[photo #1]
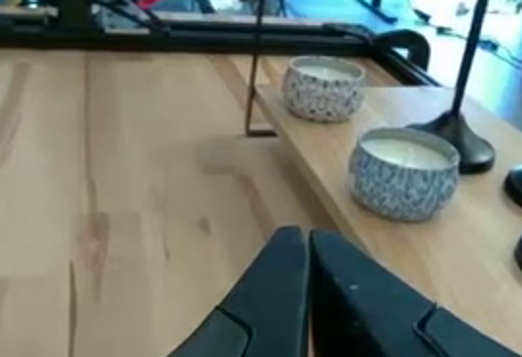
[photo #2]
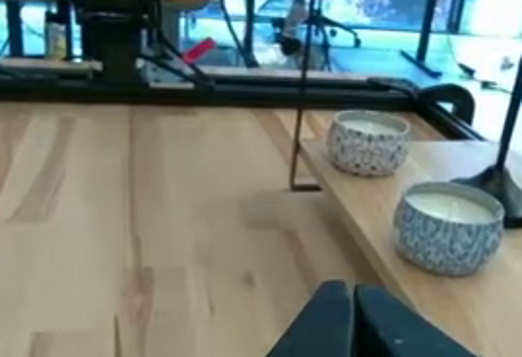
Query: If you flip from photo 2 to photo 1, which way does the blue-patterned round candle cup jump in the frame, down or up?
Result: up
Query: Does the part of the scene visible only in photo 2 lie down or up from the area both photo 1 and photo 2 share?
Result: up
